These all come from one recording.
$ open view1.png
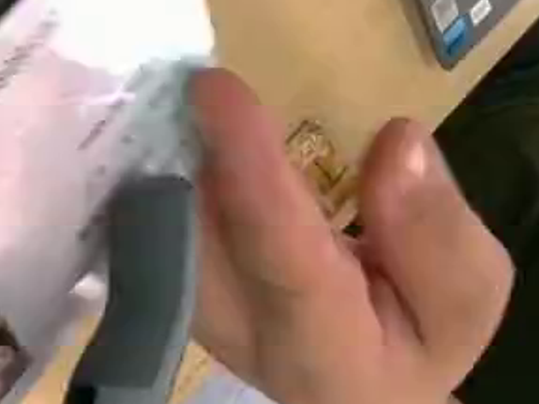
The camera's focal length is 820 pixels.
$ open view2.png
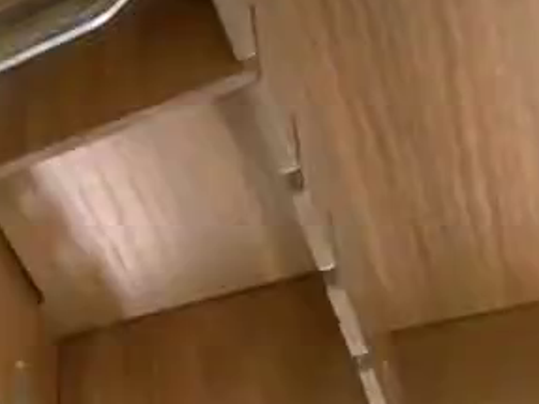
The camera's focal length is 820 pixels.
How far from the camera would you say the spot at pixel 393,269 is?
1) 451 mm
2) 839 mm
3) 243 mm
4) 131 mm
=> 3) 243 mm
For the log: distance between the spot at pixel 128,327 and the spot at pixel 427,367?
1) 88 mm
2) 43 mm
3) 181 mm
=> 1) 88 mm
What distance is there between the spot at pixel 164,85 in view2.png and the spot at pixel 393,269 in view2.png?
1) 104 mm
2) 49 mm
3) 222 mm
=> 1) 104 mm
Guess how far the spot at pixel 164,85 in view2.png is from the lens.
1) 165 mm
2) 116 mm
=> 1) 165 mm
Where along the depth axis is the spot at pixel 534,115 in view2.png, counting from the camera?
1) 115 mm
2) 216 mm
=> 2) 216 mm
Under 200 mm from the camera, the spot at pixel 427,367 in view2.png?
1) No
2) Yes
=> 1) No
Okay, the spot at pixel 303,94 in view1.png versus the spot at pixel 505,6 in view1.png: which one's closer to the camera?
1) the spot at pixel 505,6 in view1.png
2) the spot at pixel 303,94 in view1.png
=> 2) the spot at pixel 303,94 in view1.png
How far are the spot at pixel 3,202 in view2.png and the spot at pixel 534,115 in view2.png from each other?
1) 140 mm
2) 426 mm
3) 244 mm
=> 1) 140 mm
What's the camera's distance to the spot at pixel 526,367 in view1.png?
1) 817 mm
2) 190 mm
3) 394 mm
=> 1) 817 mm
